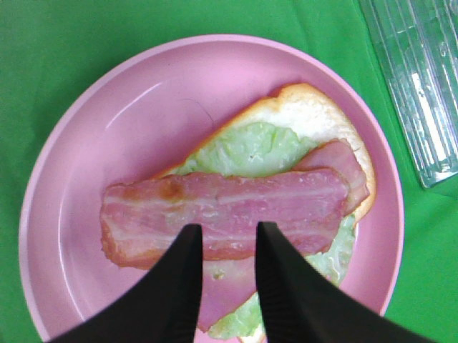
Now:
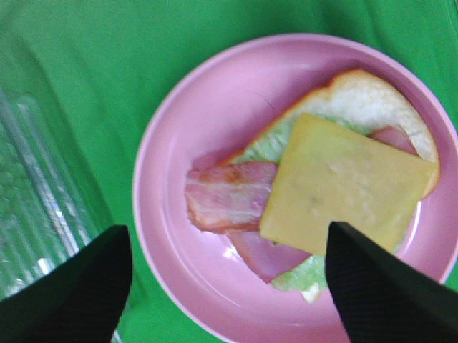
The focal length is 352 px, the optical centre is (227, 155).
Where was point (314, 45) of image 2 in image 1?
[265, 49]
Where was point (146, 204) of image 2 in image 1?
[40, 231]
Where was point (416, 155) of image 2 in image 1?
[360, 168]
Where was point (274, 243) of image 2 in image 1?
[216, 276]
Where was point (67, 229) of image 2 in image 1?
out of view
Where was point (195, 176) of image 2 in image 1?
[117, 192]
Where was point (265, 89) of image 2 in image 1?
[205, 96]
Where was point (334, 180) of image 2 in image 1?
[285, 196]
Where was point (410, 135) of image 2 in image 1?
[353, 150]
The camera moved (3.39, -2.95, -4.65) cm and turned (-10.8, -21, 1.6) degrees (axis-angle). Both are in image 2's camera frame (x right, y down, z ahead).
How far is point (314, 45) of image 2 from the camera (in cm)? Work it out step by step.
Same point in image 1: (265, 49)
Lens distortion: small
With the camera's turn undone = (265, 49) rotated by (10.8, 21, -1.6) degrees = (413, -51)
Disparity in x = 413 - 314 = 99 px
Pixels from centre = 413 - 227 = 186 px
Depth = (focal length · move right - pixels from centre · move ahead) / disparity = (352 · 3.39 - 186 · (-4.65)) / 99 = (1193.28 - (-864.9)) / 99 = 2058.18 / 99 = 20.8 cm
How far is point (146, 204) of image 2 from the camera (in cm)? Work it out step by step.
Same point in image 1: (40, 231)
Lens distortion: small
With the camera's turn undone = (40, 231) rotated by (10.8, 21, -1.6) degrees = (187, 161)
Disparity in y = 161 - 204 = -43 px
Pixels from centre = 161 - 155 = 6 px
Depth = (focal length · move down - pixels from centre · move ahead) / disparity = (352 · (-2.95) - 6 · (-4.65)) / (-43) = (-1038.4 - (-27.9)) / (-43) = -1010.5 / (-43) = 23.5 cm
